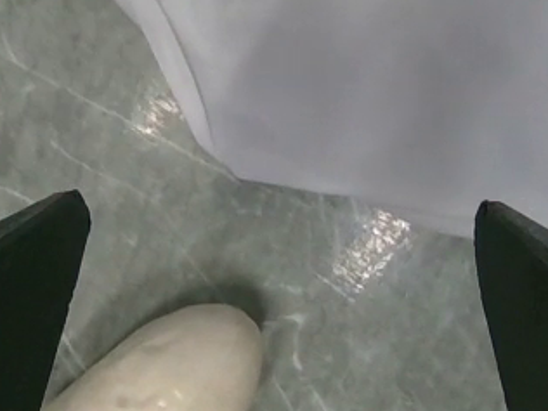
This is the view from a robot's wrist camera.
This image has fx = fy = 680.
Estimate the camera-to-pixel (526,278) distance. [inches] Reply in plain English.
Approximately 4.5 inches.
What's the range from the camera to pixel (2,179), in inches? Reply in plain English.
Maybe 10.2 inches.
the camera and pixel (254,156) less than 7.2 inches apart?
No
